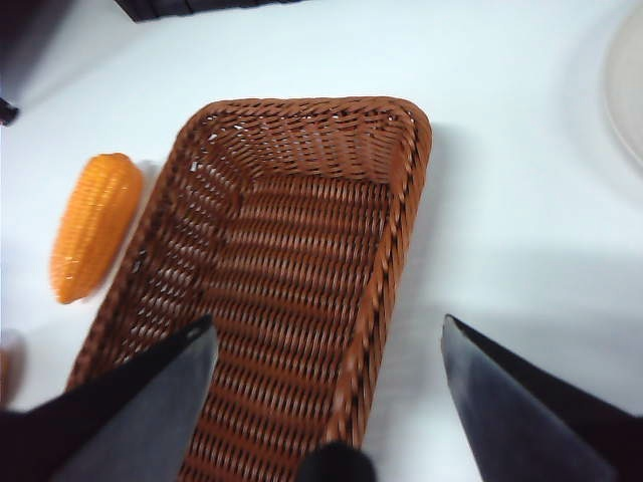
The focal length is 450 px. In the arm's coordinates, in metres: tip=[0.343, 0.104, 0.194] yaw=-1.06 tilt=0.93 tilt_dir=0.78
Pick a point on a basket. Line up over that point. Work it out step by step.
Basket: pixel (275, 225)
Going straight down, the gripper lands at: (420, 413)
Gap right in the picture ≈ -0.100 m
Gap up in the picture ≈ 0.144 m
Picture right, in the arm's axes = (cos(yaw), sin(yaw)) = (cos(-1.06), sin(-1.06)) = (0.489, -0.872)
Picture up, in the arm's axes = (-sin(yaw), cos(yaw)) = (0.872, 0.489)
Move = gap right × picture right + gap up × picture up = -0.100 × (0.489, -0.872) + 0.144 × (0.872, 0.489) = (0.077, 0.158) m
Goal = tip + move = (0.343, 0.104) + (0.077, 0.158) = (0.420, 0.262) m
Distance to move = √(0.077² + 0.158²) = 0.176 m
Lined up before the move (within 0.02 m)? 0.176 ≥ 0.02, so no
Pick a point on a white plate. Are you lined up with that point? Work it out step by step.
White plate: pixel (624, 75)
Going straight down, the gripper lands at: (420, 413)
Gap right in the picture ≈ 0.158 m
Gap up in the picture ≈ 0.200 m
Picture right, in the arm's axes = (cos(yaw), sin(yaw)) = (cos(-1.06), sin(-1.06)) = (0.489, -0.872)
Picture up, in the arm's axes = (-sin(yaw), cos(yaw)) = (0.872, 0.489)
Move = gap right × picture right + gap up × picture up = 0.158 × (0.489, -0.872) + 0.200 × (0.872, 0.489) = (0.252, -0.040) m
Goal = tip + move = (0.343, 0.104) + (0.252, -0.040) = (0.595, 0.064) m
Distance to move = √(0.252² + (-0.040)²) = 0.255 m
Lined up (within 0.02 m)? 0.255 ≥ 0.02, so no
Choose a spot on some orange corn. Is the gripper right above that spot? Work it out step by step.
Orange corn: pixel (105, 195)
Going straight down, the gripper lands at: (420, 413)
Gap right in the picture ≈ -0.245 m
Gap up in the picture ≈ 0.180 m
Picture right, in the arm's axes = (cos(yaw), sin(yaw)) = (cos(-1.06), sin(-1.06)) = (0.489, -0.872)
Picture up, in the arm's axes = (-sin(yaw), cos(yaw)) = (0.872, 0.489)
Move = gap right × picture right + gap up × picture up = -0.245 × (0.489, -0.872) + 0.180 × (0.872, 0.489) = (0.037, 0.302) m
Goal = tip + move = (0.343, 0.104) + (0.037, 0.302) = (0.380, 0.406) m
Distance to move = √(0.037² + 0.302²) = 0.304 m
Lined up (within 0.02 m)? 0.304 ≥ 0.02, so no
